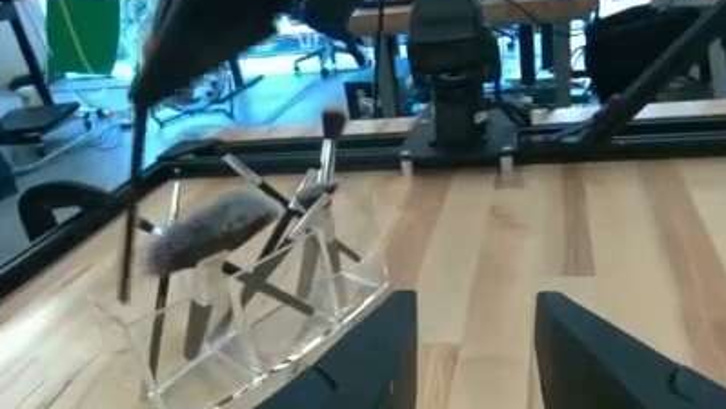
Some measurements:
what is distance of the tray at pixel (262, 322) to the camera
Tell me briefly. The z-distance from the camera to the tray at pixel (262, 322) is 406 millimetres.
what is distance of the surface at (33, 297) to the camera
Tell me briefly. The z-distance from the camera to the surface at (33, 297) is 547 millimetres.
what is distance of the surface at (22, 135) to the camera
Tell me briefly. The z-distance from the camera to the surface at (22, 135) is 3942 millimetres.
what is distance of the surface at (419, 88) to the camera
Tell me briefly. The z-distance from the camera to the surface at (419, 88) is 628 millimetres.
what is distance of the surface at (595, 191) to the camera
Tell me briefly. The z-distance from the camera to the surface at (595, 191) is 542 millimetres.
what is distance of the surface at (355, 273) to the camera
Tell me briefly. The z-distance from the camera to the surface at (355, 273) is 471 millimetres.
